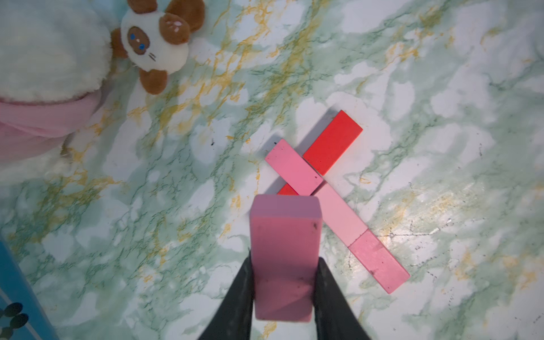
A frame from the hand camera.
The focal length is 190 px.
Q1. Please check if the pale pink block located at (284, 159)'s width goes beyond 10 millimeters. Yes or no?
A1. Yes.

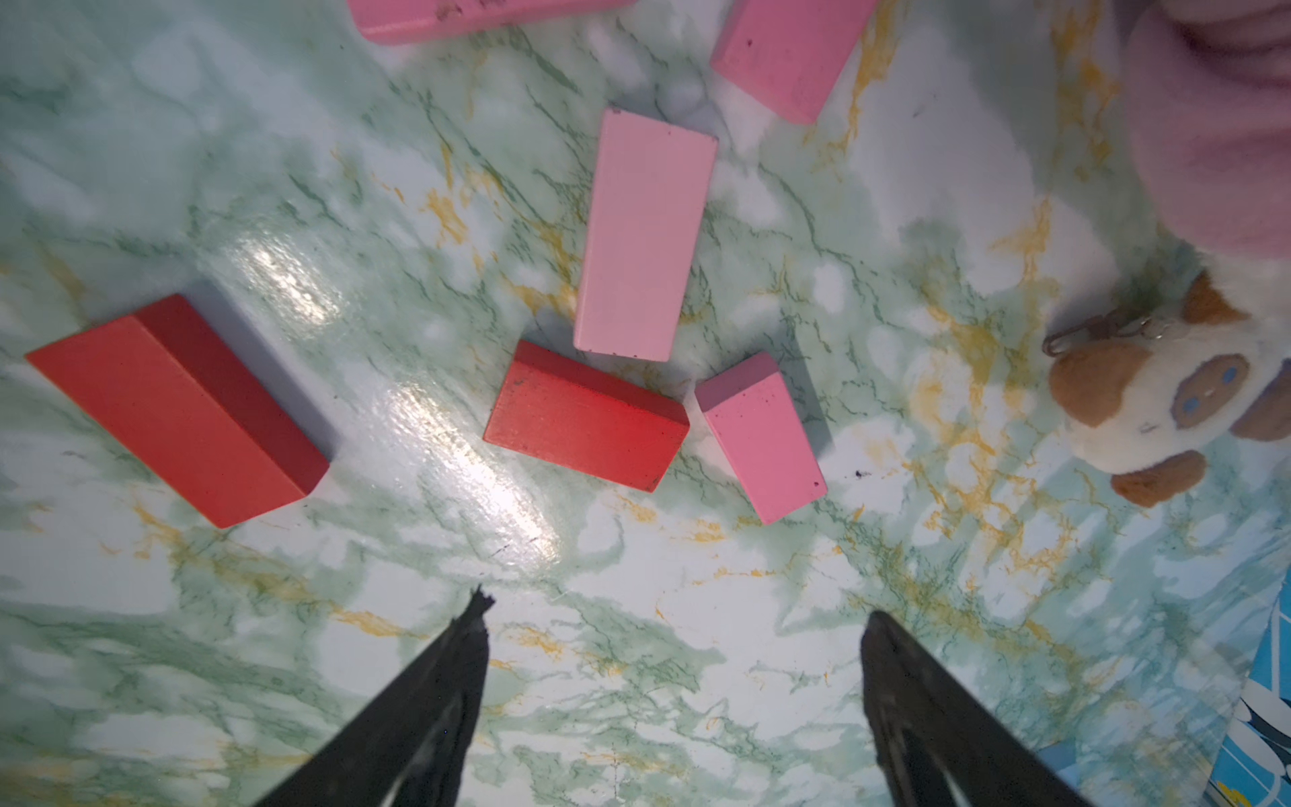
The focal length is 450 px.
Q2. Please check if the red block located at (571, 415)'s width goes beyond 60 millimeters. Yes or no?
A2. No.

